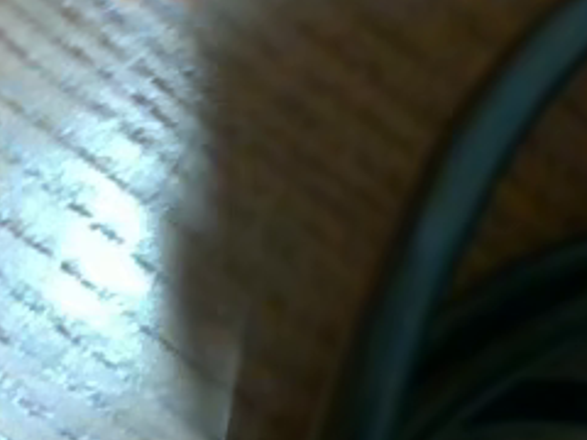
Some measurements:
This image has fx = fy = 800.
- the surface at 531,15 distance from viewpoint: 7.0cm.
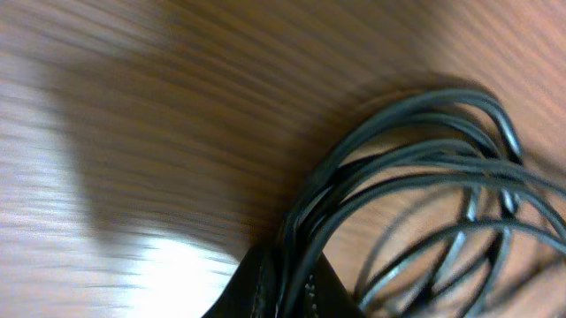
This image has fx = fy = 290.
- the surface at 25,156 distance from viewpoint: 6.5cm.
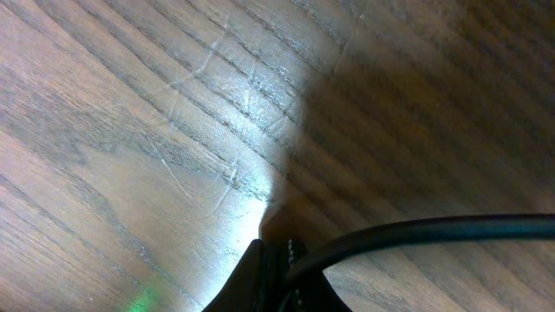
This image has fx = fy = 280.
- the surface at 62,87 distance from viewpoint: 8.9cm.
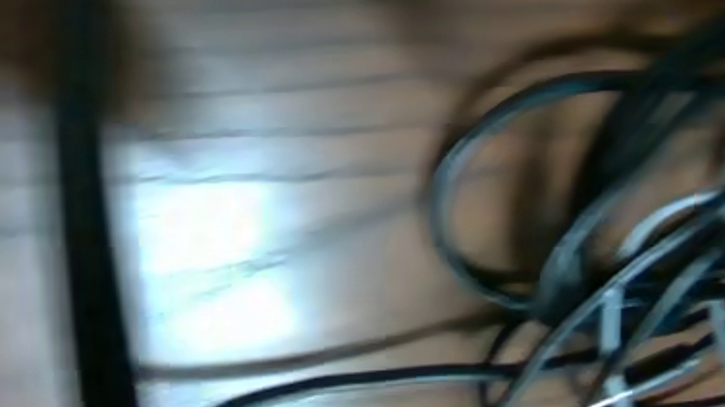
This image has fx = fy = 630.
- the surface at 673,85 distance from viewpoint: 14.0cm.
